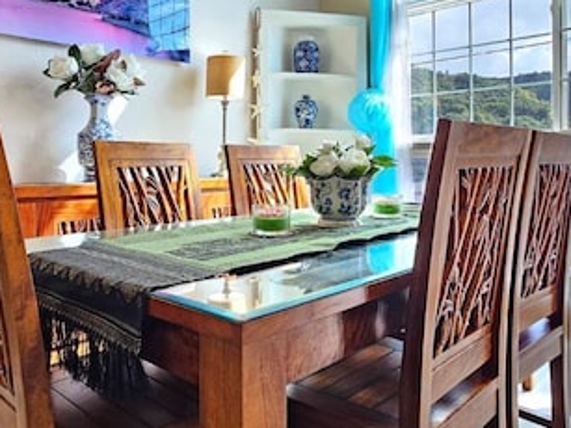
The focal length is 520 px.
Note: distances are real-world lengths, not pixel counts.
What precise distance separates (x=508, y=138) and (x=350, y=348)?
0.55 m

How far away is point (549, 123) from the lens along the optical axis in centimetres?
313

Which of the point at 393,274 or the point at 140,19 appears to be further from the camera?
the point at 140,19

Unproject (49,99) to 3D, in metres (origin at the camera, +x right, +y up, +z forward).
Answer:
(-1.24, 0.60, 2.54)

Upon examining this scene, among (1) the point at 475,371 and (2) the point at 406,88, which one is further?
(2) the point at 406,88

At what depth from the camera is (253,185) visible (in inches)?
85.9

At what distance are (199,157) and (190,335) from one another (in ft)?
8.20

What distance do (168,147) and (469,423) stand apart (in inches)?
52.2

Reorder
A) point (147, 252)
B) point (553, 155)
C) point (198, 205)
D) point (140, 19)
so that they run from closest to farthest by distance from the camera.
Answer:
point (147, 252)
point (553, 155)
point (198, 205)
point (140, 19)

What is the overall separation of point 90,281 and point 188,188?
1050 millimetres

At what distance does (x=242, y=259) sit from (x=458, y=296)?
1.48 feet

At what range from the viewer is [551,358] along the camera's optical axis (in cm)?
165

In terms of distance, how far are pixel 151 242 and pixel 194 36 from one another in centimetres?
220

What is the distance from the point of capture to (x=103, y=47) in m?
2.54

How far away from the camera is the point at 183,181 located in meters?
2.00

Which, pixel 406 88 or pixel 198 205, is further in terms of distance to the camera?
pixel 406 88

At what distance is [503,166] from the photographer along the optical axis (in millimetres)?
1143

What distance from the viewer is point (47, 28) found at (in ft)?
8.06

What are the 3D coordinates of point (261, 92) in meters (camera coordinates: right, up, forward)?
(-0.18, 0.86, 3.54)

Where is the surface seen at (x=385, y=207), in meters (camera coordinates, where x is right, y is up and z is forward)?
(0.36, 0.03, 1.98)

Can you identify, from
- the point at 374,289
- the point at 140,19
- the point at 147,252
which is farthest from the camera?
the point at 140,19

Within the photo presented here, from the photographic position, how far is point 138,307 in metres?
0.89

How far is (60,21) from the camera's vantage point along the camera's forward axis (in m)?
2.50
